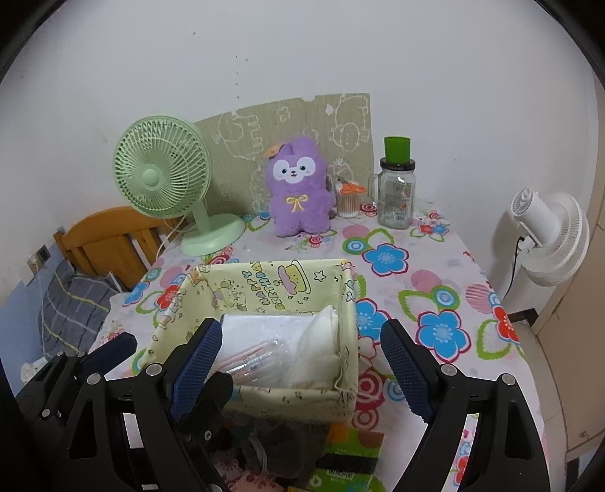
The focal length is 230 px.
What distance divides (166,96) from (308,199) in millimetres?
485

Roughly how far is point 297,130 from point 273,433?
563 mm

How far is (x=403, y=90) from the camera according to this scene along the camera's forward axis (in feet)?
1.30

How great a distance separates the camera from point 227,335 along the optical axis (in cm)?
29.8

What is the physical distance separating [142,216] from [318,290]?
664 millimetres

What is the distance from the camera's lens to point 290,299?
11.15 inches

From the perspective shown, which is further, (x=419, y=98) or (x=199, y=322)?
(x=419, y=98)

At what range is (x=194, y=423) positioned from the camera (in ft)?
0.24

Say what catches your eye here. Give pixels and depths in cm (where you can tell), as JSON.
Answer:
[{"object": "folded white cloth", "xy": [321, 348], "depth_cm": 19.8}, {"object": "printed green board", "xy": [302, 117], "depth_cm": 46.8}, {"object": "glass mug jar", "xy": [396, 196]}, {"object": "flowered cloth", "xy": [435, 265], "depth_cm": 35.5}, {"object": "white floor fan", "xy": [548, 235]}]

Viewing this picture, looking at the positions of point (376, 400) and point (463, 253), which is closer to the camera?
point (376, 400)

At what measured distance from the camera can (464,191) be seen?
518 mm

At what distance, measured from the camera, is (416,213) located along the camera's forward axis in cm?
50.1

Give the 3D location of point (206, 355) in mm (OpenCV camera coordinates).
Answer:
(-42, 42, 91)

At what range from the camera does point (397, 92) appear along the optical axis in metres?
0.40

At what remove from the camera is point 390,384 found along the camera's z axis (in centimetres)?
21.7

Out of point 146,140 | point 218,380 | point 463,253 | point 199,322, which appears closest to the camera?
point 218,380

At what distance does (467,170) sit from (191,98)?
75.5 cm

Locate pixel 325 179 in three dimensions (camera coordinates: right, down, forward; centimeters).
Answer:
(5.4, -17.2, 48.0)
